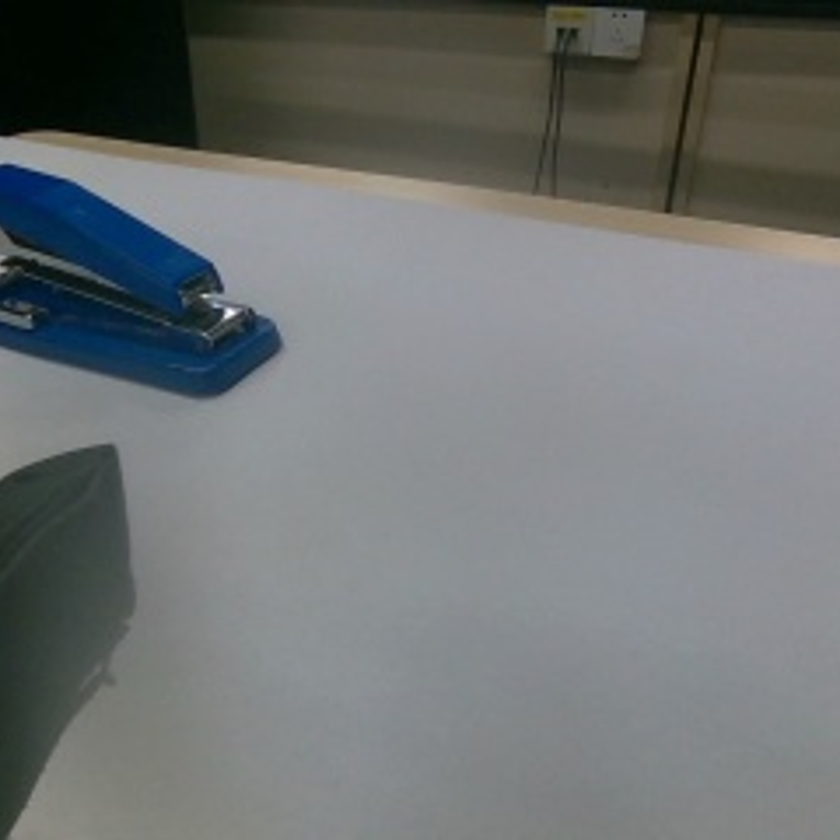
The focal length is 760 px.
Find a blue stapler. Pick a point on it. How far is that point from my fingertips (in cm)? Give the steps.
Where the fingertips would meet: pixel (486, 463), depth ≈ 11.2 cm
Blue stapler: pixel (103, 302), depth ≈ 29.0 cm
Forward = object depth - fingertip depth = 29.0 - 11.2 = 17.8 cm
Right of the fingertips ≈ -13.2 cm
Down from the fingertips ≈ -5.1 cm
Distance = sqrt(forward^2 + right^2 + down^2) = sqrt(17.8^2 + (-13.2)^2 + (-5.1)^2) = 22.7 cm
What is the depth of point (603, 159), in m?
1.442
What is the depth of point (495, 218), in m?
0.420
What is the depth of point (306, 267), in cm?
36.6
